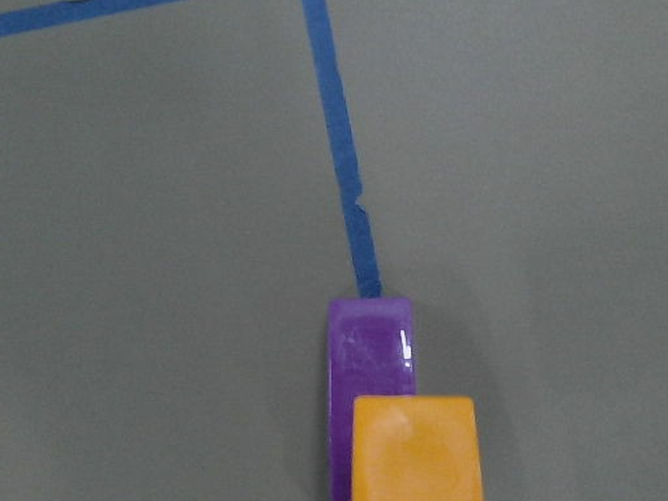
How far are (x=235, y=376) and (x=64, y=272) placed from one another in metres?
0.083

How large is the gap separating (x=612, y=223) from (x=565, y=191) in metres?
0.023

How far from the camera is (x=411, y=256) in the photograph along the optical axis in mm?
245

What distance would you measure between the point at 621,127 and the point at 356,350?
14.3 cm

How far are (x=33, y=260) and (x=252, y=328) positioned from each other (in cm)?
9.5

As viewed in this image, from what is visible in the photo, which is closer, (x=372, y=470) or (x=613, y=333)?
(x=372, y=470)

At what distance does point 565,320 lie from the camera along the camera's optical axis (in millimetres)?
239

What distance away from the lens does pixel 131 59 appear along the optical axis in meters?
0.259

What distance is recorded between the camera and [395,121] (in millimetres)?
250

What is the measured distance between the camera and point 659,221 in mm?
240

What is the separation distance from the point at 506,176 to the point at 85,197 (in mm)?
174

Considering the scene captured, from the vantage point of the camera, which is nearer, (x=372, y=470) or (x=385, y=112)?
(x=372, y=470)

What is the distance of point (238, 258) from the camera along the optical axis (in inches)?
9.84

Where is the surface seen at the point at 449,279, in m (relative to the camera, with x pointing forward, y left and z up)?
(0.244, -0.047, -0.012)

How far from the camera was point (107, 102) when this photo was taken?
0.259 meters

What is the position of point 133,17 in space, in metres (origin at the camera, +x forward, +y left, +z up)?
(0.261, 0.084, 0.098)

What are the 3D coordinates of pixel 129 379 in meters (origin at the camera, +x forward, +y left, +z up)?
(0.249, 0.083, -0.052)

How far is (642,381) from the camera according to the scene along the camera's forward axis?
0.235 m

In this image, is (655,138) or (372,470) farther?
(655,138)

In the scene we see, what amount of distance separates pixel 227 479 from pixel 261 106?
6.02 inches

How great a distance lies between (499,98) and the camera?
0.814 ft
